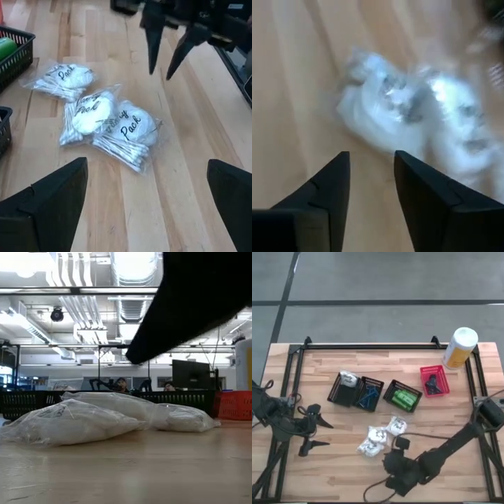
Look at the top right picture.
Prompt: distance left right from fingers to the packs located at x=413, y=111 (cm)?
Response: right by 3.1 centimetres

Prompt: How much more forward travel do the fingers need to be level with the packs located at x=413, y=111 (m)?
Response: roughly 0.063 metres

